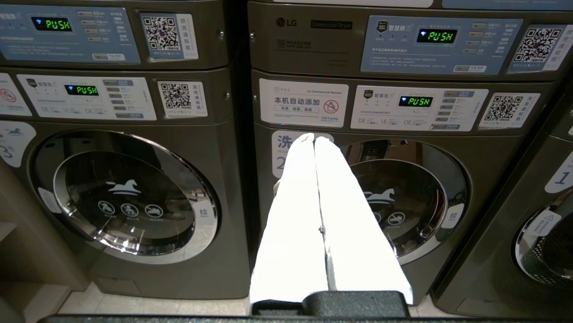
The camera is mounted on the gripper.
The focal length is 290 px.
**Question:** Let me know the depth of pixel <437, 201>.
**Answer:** around 86.2 centimeters

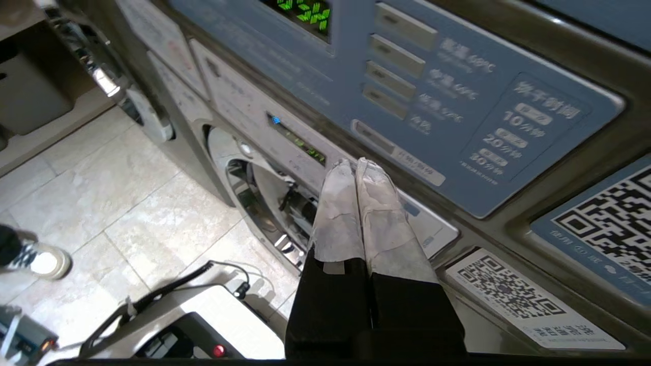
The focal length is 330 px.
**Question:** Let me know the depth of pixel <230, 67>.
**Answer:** around 27.8 centimeters

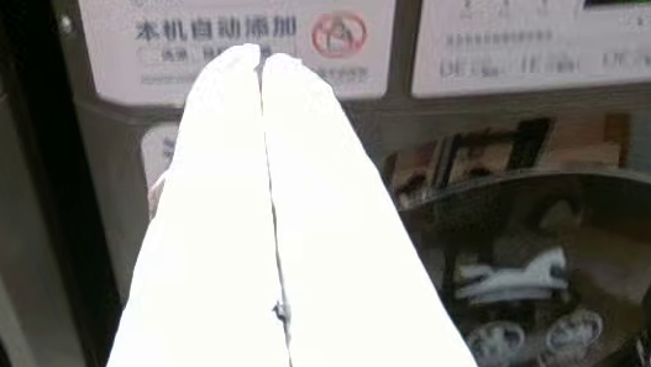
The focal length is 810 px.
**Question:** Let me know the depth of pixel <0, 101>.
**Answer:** around 56.6 centimeters

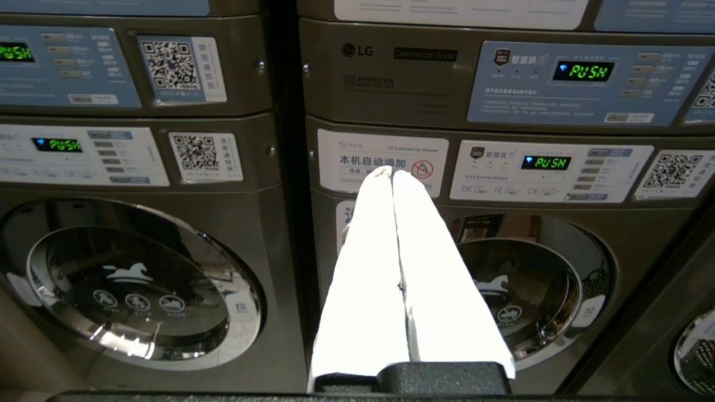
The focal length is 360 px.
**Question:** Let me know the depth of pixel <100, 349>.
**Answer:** around 95.9 centimeters

